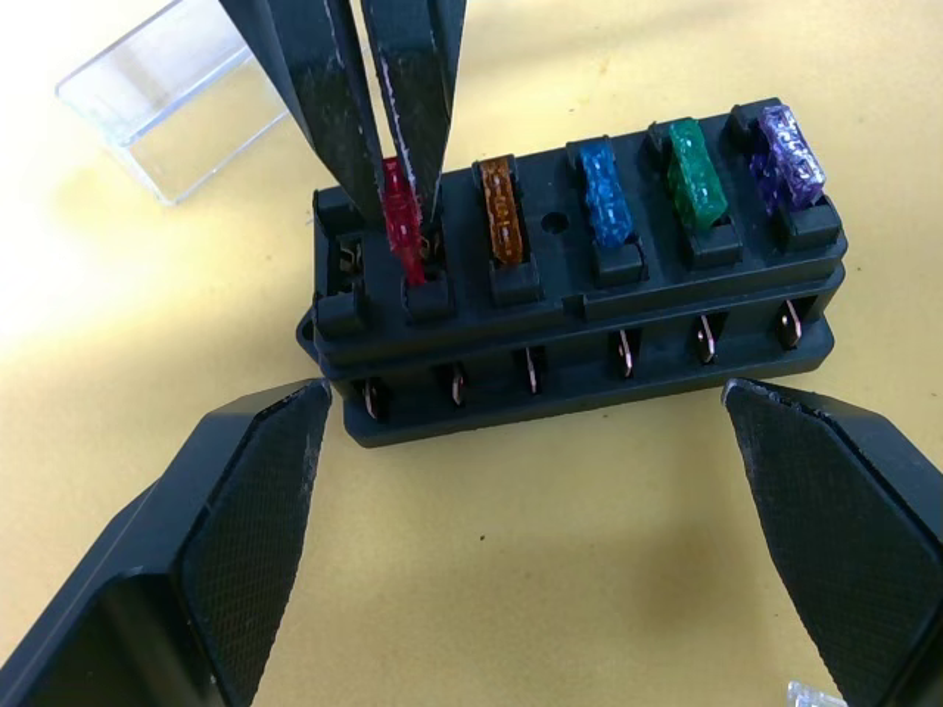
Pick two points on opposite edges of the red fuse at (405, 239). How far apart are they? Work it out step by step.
Real size: about 2.2 cm
Edge pixels: (393, 157), (412, 284)
Size in the image = sqrt((412 - 393)^2 + (284 - 157)^2) = 128 px
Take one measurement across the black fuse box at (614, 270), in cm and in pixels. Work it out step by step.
Real size: about 10.9 cm
Edge pixels: (297, 335), (840, 224)
Size in the image = sqrt((840 - 297)^2 + (335 - 224)^2) = 554 px
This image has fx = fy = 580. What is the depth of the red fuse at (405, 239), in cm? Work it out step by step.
Distance from the camera = focal length * real size / size in the image = 580 * 2.2 / 128 = 10.0 cm
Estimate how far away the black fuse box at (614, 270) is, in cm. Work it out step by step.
Distance from the camera = focal length * real size / size in the image = 580 * 10.9 / 554 = 11.4 cm
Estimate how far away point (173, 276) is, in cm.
15.7
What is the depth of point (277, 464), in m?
0.077
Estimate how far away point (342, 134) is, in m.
0.080
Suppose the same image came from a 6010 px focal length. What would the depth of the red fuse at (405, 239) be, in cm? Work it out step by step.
Distance from the camera = focal length * real size / size in the image = 6010 * 2.2 / 128 = 103.3 cm
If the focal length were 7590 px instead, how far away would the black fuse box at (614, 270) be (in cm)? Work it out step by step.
Distance from the camera = focal length * real size / size in the image = 7590 * 10.9 / 554 = 149.3 cm
